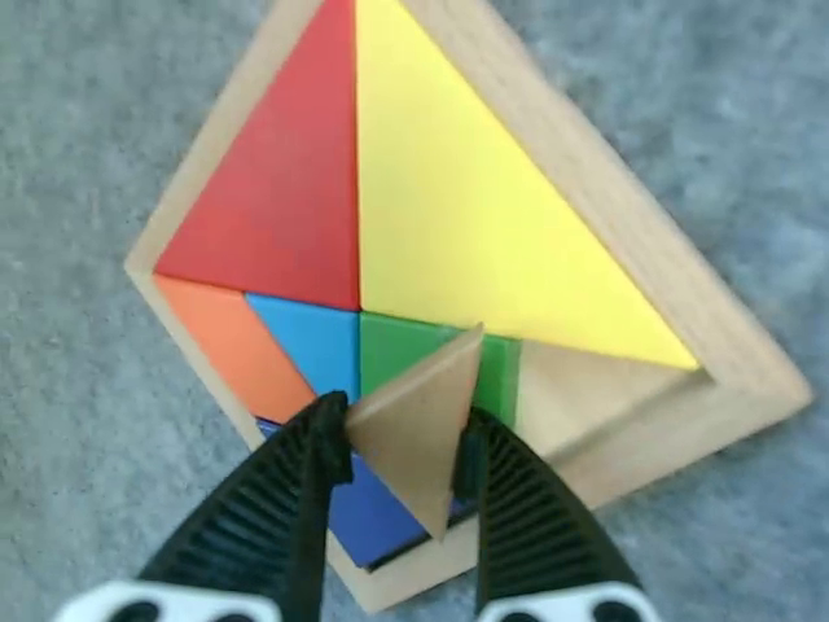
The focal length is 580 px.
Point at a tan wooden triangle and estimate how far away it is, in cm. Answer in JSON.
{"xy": [415, 420], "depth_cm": 11.4}
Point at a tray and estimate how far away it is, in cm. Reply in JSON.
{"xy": [726, 342], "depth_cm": 9.6}
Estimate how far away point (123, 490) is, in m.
0.22
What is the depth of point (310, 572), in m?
0.09
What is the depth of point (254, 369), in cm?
15.1
